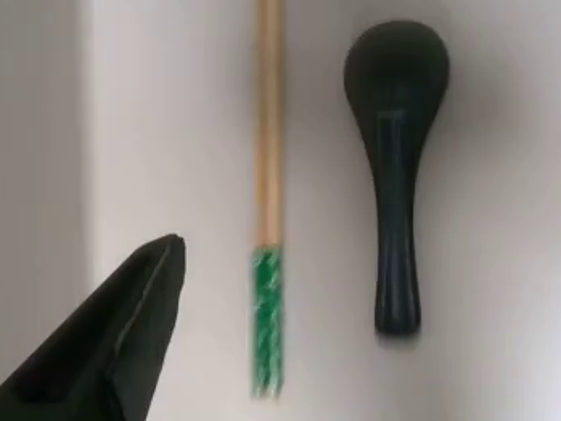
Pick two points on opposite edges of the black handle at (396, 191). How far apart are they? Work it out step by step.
Physical size ~ 14.4 cm
Edge pixels: (396, 21), (396, 335)
Size in pixels = 335 - 21 = 314 px
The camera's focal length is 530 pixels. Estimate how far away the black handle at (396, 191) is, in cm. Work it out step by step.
Distance = focal length * physical size / size in pixels = 530 * 14.4 / 314 = 24.3 cm
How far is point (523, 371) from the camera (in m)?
0.266
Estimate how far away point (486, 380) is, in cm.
27.0
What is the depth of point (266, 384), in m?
0.283
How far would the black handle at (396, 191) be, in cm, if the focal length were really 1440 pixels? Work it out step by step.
Distance = focal length * physical size / size in pixels = 1440 * 14.4 / 314 = 66.0 cm
